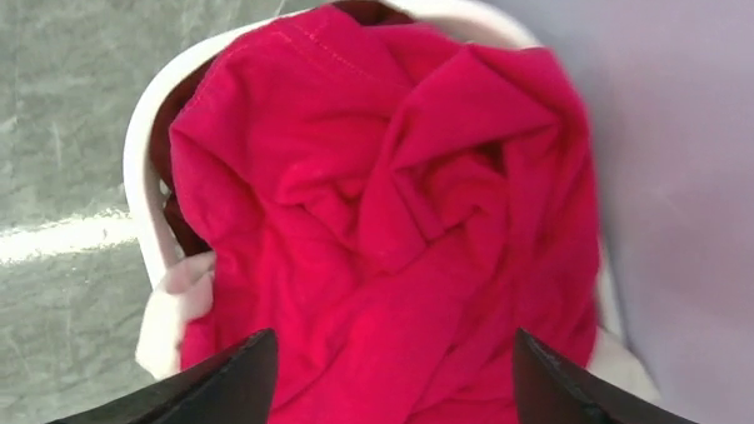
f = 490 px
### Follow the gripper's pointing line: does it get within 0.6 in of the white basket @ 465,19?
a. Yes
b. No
b

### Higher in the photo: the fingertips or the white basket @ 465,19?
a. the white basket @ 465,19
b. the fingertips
a

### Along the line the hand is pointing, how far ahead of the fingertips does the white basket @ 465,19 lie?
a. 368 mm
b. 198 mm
b

